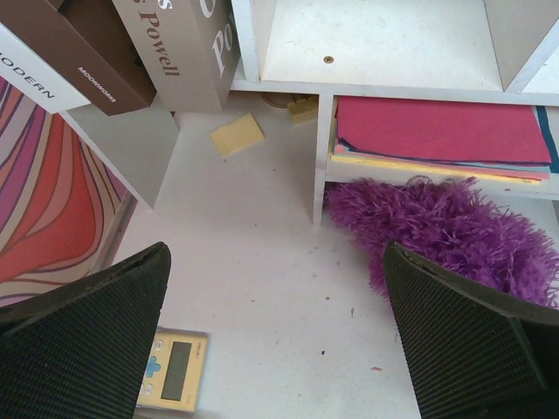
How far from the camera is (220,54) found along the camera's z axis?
0.752 feet

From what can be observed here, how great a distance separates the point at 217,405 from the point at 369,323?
0.196m

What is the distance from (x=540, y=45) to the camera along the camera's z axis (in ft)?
0.673

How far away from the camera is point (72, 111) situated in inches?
12.67

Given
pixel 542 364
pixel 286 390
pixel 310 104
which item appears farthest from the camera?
pixel 310 104

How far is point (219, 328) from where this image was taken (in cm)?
41.5

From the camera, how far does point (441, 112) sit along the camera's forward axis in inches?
14.71

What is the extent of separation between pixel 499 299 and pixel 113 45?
23.4cm

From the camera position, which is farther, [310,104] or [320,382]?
[310,104]

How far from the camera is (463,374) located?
8.5 centimetres

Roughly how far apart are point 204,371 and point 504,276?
324mm

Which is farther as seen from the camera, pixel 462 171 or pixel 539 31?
pixel 462 171

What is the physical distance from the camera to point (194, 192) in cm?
50.7

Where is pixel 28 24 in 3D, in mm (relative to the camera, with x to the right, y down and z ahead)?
(-137, -100, 185)

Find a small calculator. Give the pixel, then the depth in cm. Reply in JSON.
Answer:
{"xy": [175, 371], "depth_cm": 38.3}

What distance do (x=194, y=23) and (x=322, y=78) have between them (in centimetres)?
10.3

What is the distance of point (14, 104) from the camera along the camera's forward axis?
1.186ft

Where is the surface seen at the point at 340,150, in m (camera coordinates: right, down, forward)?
(0.063, -0.061, 0.360)
